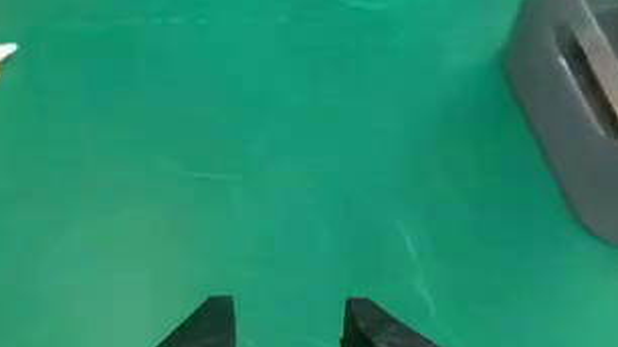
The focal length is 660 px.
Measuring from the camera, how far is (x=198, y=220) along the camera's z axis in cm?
30.5

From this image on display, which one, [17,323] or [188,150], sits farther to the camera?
[188,150]

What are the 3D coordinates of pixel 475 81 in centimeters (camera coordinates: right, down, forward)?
(8.3, -4.6, 34.9)

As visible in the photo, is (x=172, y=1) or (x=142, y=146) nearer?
(x=142, y=146)

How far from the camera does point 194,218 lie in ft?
1.002

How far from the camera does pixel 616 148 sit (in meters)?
0.276

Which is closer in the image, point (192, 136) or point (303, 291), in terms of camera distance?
point (303, 291)

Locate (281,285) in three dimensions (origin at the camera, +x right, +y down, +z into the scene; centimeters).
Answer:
(-1.3, 5.1, 29.6)

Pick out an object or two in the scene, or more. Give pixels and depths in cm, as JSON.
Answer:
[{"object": "grey bin", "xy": [606, 130], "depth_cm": 28.3}]

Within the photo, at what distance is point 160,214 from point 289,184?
63 mm

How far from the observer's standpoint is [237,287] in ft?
0.962

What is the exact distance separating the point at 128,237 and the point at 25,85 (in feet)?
0.332

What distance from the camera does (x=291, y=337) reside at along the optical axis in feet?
0.939

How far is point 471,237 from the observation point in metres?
0.313

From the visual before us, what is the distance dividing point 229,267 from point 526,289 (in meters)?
0.135

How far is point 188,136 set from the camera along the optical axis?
323 millimetres

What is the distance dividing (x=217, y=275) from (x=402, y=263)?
3.36 inches

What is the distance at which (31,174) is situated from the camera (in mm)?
308
